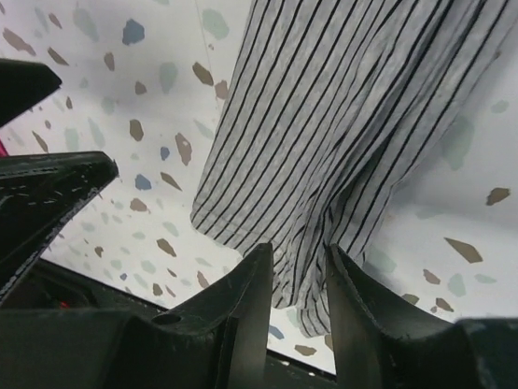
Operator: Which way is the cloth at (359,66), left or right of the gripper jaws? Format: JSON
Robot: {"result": "right"}
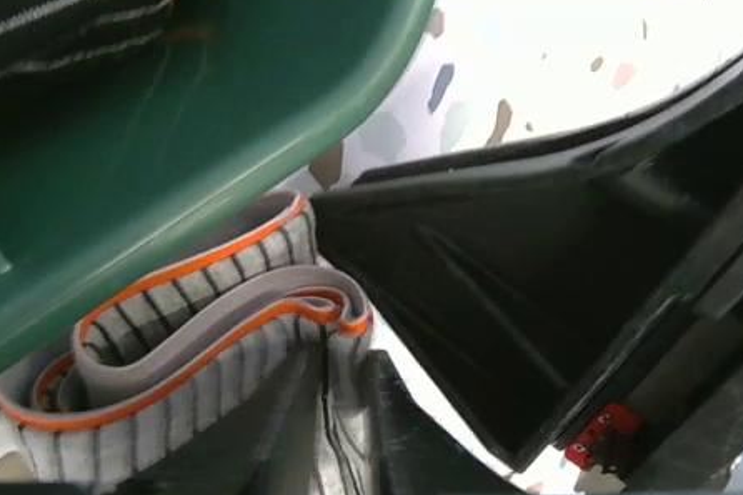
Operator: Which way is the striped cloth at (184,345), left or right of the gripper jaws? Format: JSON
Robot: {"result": "left"}
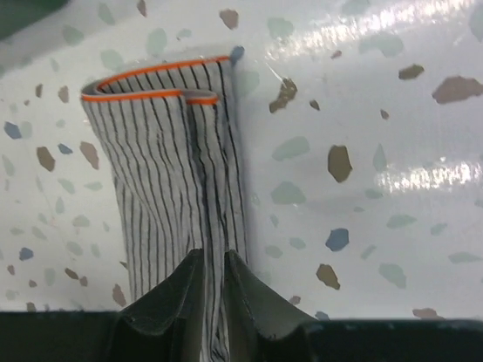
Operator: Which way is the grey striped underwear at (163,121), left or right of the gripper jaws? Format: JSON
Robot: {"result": "left"}
